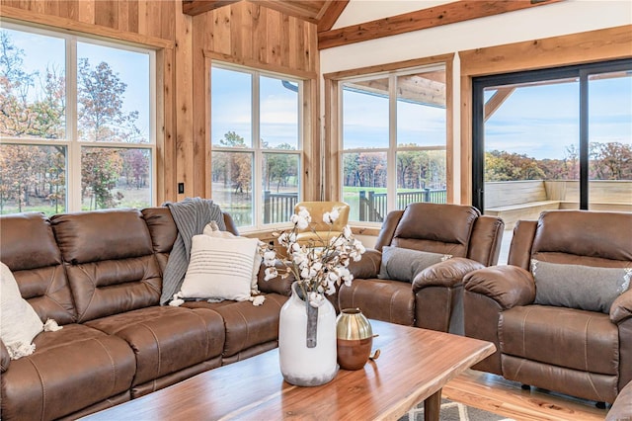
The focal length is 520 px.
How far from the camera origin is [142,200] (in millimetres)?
4695

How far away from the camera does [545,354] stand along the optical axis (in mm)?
2852

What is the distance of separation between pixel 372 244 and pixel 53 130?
11.3 feet

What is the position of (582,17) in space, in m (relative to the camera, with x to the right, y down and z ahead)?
(2.27, -1.65, 4.46)

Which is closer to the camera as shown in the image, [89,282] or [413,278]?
[89,282]

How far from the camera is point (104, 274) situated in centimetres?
313

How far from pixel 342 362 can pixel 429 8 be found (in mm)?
4349

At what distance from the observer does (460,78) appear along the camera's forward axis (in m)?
5.18

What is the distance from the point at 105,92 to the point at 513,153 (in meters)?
3.77

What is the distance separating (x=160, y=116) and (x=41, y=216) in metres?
1.92

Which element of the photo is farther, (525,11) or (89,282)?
(525,11)

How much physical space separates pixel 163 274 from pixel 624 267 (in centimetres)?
288

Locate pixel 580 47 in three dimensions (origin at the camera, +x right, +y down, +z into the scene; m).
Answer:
(2.25, -1.39, 4.46)

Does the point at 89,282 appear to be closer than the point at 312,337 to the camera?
No

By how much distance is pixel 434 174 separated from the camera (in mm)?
5559

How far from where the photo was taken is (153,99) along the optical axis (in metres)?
4.72

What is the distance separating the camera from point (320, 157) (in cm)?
636

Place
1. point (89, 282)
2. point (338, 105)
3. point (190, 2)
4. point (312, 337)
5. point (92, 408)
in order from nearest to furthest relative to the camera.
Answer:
point (312, 337) < point (92, 408) < point (89, 282) < point (190, 2) < point (338, 105)

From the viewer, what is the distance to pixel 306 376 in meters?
1.92

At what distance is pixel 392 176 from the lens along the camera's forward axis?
5906 mm

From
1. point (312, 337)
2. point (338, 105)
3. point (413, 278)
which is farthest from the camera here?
point (338, 105)

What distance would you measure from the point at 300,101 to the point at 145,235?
3343mm

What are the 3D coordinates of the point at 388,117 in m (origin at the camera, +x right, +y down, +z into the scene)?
(0.82, -1.06, 5.92)
